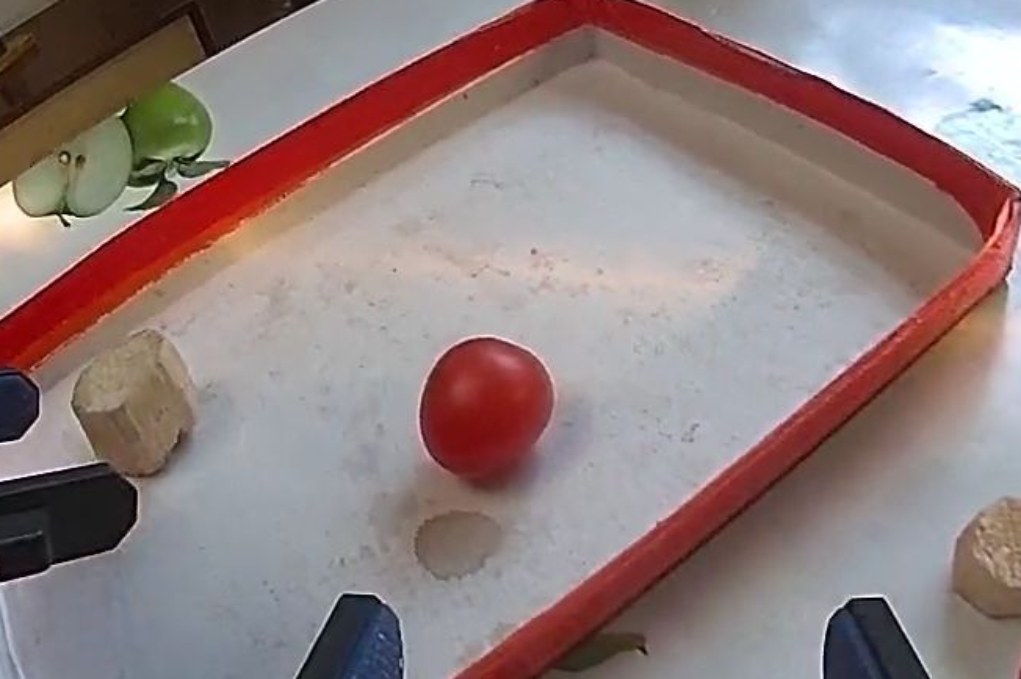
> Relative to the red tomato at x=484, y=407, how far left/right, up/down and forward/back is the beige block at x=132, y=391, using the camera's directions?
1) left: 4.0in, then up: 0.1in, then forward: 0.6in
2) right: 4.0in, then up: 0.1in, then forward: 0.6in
1
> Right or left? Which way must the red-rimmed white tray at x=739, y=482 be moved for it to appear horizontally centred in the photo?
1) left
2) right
1
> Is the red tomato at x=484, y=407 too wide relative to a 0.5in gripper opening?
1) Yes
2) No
1
